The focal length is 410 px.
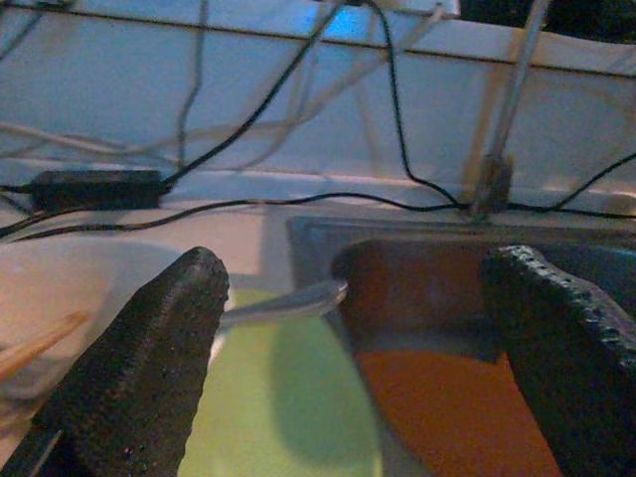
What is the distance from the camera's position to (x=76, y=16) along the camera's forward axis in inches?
15.90

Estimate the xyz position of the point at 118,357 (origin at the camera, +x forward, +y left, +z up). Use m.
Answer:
(0.062, 0.032, -0.019)

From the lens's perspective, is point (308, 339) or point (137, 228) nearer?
point (308, 339)

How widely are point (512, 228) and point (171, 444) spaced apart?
525 millimetres

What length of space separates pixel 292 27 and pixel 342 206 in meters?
0.214

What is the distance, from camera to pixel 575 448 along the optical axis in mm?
67

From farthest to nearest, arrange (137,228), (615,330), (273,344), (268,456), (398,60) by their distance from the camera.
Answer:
(398,60)
(137,228)
(273,344)
(268,456)
(615,330)

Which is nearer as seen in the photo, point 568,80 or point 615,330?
point 615,330

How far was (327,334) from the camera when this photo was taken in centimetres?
26.4

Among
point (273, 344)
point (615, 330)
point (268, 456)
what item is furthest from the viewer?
point (273, 344)

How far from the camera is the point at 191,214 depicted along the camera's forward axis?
45.0 cm

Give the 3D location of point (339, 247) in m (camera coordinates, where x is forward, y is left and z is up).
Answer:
(0.425, -0.017, -0.010)

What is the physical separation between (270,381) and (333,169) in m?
0.338

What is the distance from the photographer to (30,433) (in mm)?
54

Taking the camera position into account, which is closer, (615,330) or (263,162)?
(615,330)

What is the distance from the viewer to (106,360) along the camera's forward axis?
6.2cm

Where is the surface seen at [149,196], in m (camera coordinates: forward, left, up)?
(0.451, 0.197, 0.047)

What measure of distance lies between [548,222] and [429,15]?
317 millimetres

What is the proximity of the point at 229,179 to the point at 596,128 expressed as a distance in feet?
1.627

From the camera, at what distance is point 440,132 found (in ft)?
1.684

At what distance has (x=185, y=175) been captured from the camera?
1.595ft

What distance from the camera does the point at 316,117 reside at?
48.2 cm

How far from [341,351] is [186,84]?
348mm
